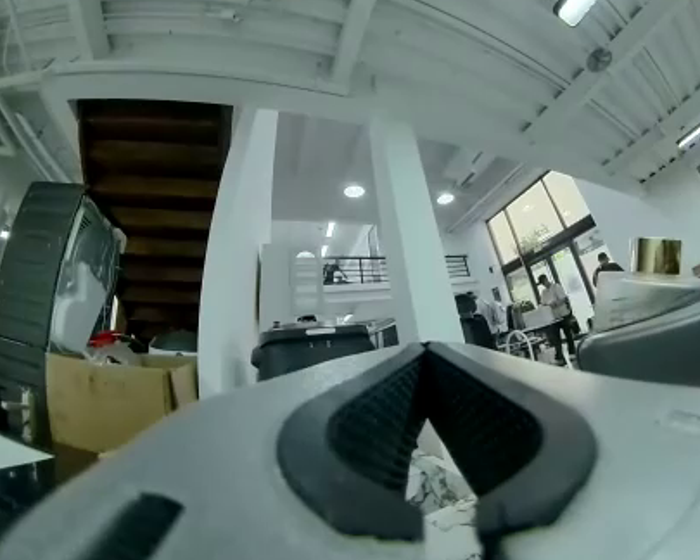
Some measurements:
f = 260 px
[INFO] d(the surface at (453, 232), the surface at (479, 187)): 4.9 feet
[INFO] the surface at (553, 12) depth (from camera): 2.1 feet
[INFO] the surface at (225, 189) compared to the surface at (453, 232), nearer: the surface at (225, 189)
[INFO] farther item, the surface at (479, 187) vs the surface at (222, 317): the surface at (479, 187)
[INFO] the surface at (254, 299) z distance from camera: 7.1 feet
